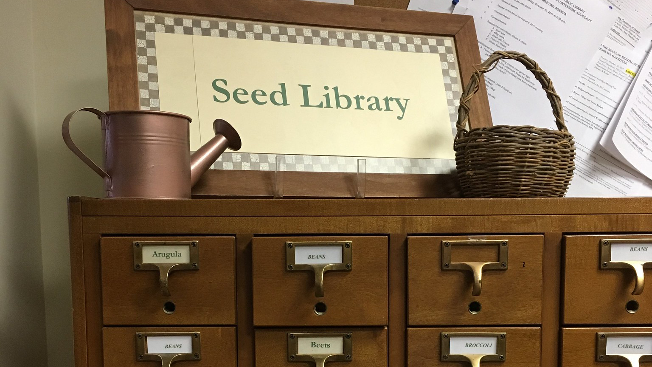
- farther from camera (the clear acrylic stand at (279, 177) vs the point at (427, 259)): the clear acrylic stand at (279, 177)
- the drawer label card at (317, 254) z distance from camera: 537 mm
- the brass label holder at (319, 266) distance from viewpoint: 531 mm
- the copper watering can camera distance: 553 mm
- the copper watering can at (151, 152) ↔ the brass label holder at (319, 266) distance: 235 mm
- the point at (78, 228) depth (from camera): 527 mm
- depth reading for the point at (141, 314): 532 mm
